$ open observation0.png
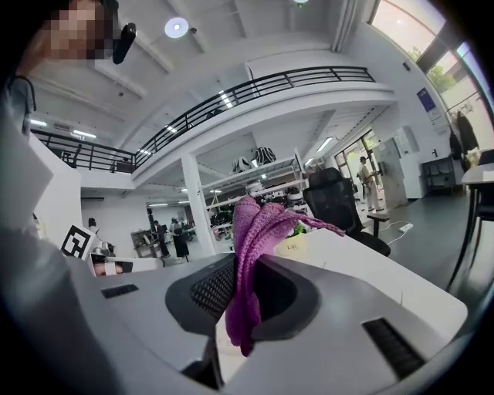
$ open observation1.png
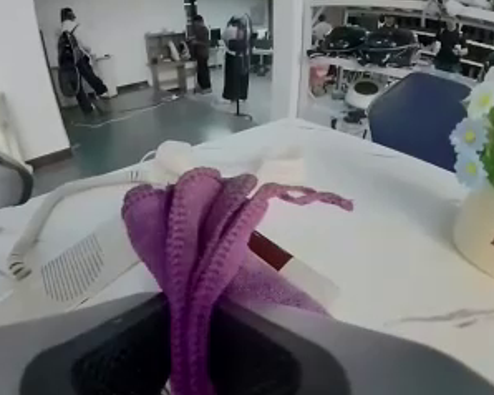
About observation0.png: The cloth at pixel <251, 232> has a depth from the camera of 0.10 m.
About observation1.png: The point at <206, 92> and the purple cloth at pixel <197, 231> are 4.72 m apart.
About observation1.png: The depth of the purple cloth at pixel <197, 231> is 0.10 m.
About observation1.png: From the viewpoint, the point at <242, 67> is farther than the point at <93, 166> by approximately 1.42 m.
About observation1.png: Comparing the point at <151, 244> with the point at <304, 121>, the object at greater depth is the point at <304, 121>.
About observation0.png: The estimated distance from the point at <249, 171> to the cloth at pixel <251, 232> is 1.99 m.
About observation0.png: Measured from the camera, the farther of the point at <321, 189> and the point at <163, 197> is the point at <163, 197>.
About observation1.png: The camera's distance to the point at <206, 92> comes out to 4.34 m.
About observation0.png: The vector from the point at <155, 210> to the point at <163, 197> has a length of 0.71 m.
